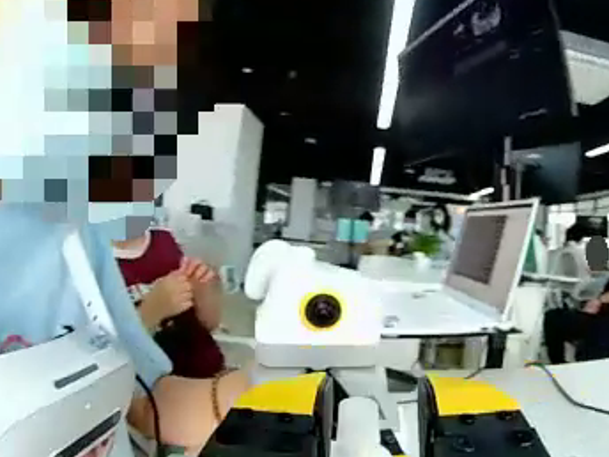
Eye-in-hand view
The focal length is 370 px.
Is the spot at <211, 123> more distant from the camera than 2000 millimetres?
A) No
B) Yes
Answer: B
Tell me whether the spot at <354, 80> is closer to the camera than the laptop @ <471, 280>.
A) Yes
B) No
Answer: B
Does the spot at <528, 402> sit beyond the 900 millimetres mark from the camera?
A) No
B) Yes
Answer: A
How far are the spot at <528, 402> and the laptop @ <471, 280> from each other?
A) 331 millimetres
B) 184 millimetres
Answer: A
